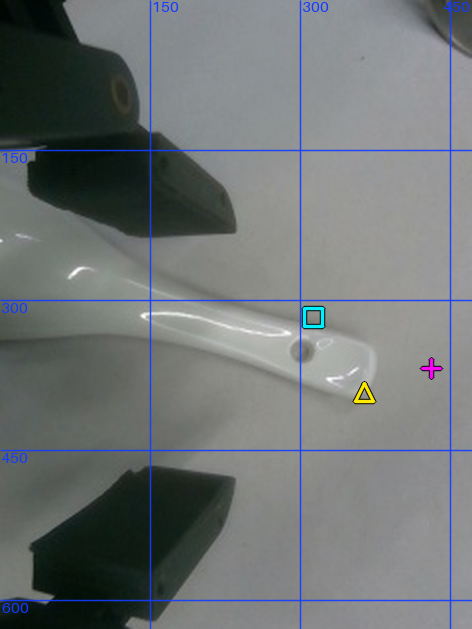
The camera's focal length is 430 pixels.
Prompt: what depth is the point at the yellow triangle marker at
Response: 128 millimeters

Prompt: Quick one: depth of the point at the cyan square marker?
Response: 128 millimeters

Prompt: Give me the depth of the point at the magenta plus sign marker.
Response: 131 millimeters

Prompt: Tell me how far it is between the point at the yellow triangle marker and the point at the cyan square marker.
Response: 27 millimeters

